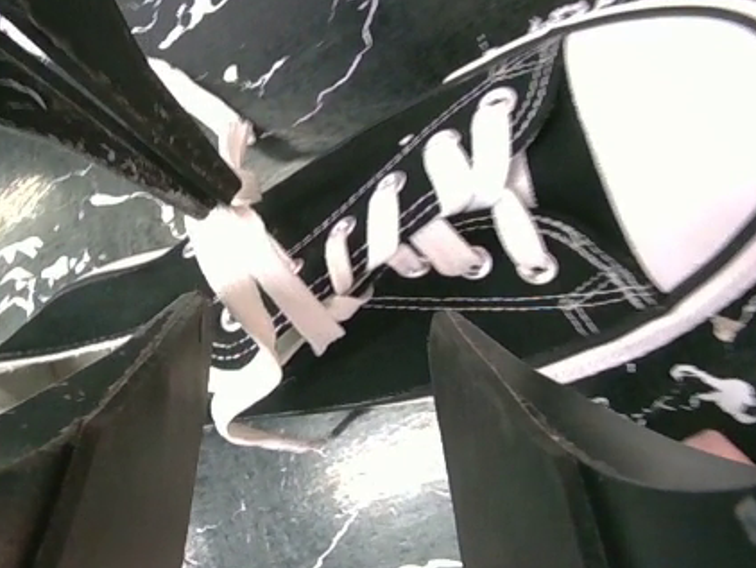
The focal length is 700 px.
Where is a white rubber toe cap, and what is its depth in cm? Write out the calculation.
Pixel: (690, 103)
Edges: (656, 16), (737, 233)
Span in the image = sqrt((737 - 656)^2 + (233 - 16)^2) = 232 px
Real span: about 5.4 cm
Depth = focal length * real span / span in the image = 700 * 5.4 / 232 = 16.3 cm
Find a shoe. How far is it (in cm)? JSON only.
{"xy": [602, 181], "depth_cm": 16.6}
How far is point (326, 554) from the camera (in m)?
0.234
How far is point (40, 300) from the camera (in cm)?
29.5
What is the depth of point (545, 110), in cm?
16.8
